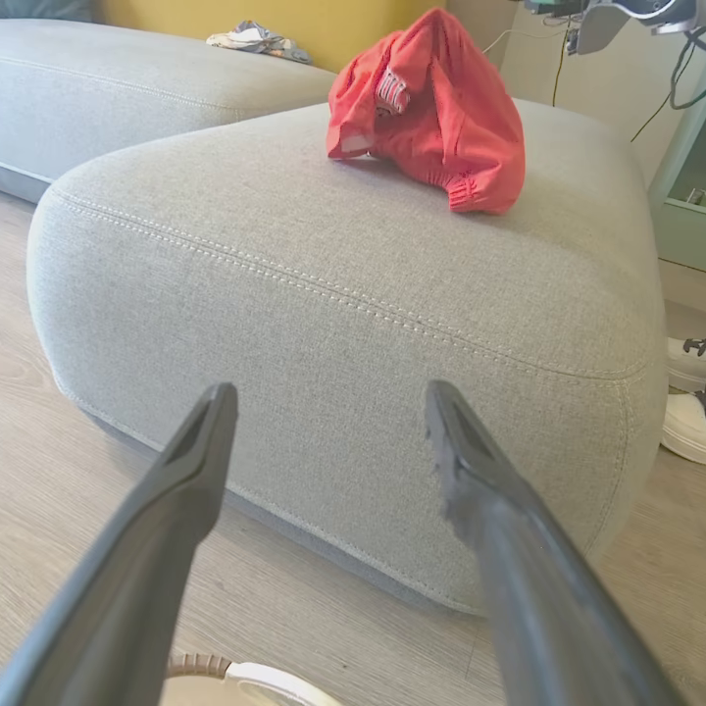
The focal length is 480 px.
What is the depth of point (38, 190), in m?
1.038
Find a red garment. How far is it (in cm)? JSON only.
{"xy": [424, 111], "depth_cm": 37.6}
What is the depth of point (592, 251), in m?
0.383
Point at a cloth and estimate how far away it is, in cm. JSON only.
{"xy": [250, 37], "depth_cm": 109.5}
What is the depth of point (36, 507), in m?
0.528
